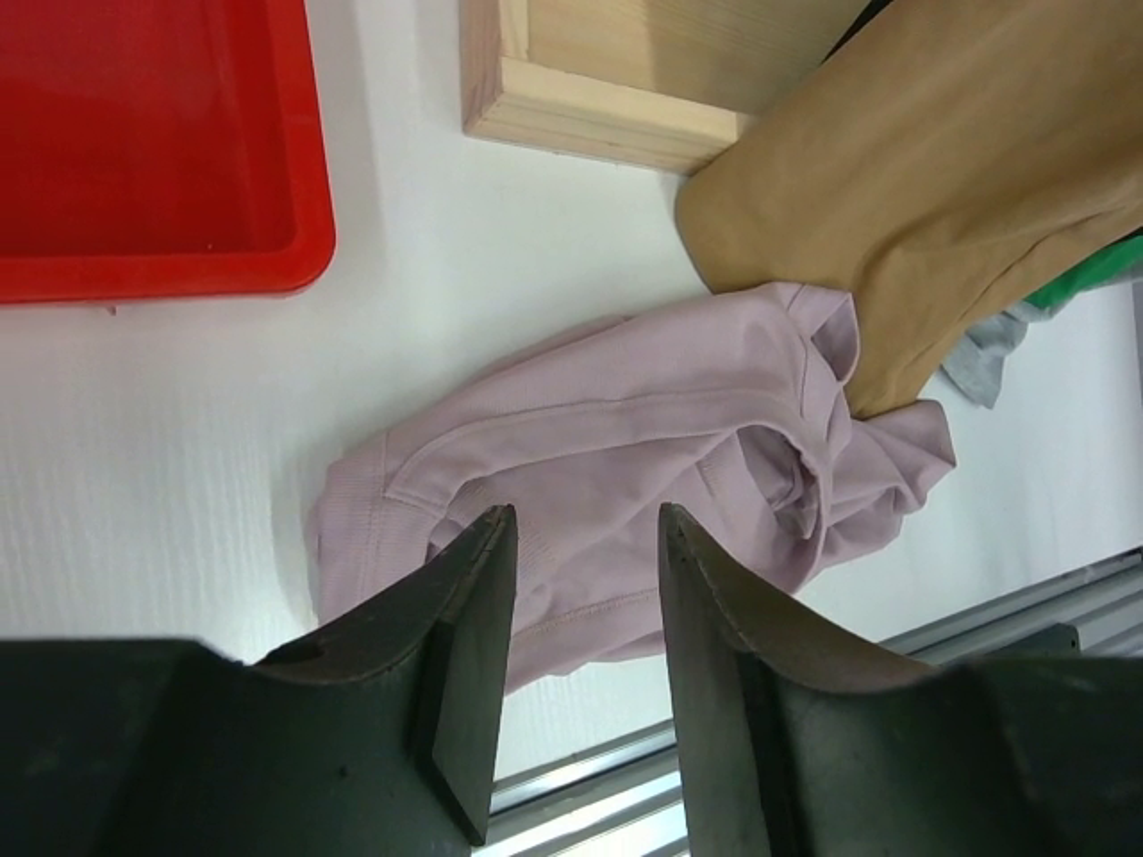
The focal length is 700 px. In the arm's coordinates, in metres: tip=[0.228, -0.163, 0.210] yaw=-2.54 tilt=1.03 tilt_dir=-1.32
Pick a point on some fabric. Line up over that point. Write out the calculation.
Fabric: pixel (958, 159)
Where the gripper would land: (406, 501)
Error right in the picture ~ 0.268 m
Error up in the picture ~ 0.174 m
Picture right, in the arm's axes = (cos(yaw), sin(yaw)) = (cos(-2.54), sin(-2.54)) = (-0.824, -0.566)
Picture up, in the arm's axes = (-sin(yaw), cos(yaw)) = (0.566, -0.824)
Move = error right * picture right + error up * picture up = 0.268 * (-0.824, -0.566) + 0.174 * (0.566, -0.824) = (-0.122, -0.295) m
New position = tip + move = (0.228, -0.163) + (-0.122, -0.295) = (0.106, -0.458) m
Distance to move = sqrt((-0.122)**2 + (-0.295)**2) = 0.319 m
Lined up before the move (within 0.02 m)? 0.319 >= 0.02, so no
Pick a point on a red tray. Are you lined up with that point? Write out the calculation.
Red tray: pixel (165, 156)
Where the gripper would land: (406, 501)
Error right in the picture ~ -0.092 m
Error up in the picture ~ 0.140 m
Picture right, in the arm's axes = (cos(yaw), sin(yaw)) = (cos(-2.54), sin(-2.54)) = (-0.824, -0.566)
Picture up, in the arm's axes = (-sin(yaw), cos(yaw)) = (0.566, -0.824)
Move = error right * picture right + error up * picture up = -0.092 * (-0.824, -0.566) + 0.140 * (0.566, -0.824) = (0.155, -0.063) m
New position = tip + move = (0.228, -0.163) + (0.155, -0.063) = (0.383, -0.226) m
Distance to move = sqrt(0.155**2 + (-0.063)**2) = 0.167 m
Lined up (within 0.02 m)? 0.167 >= 0.02, so no
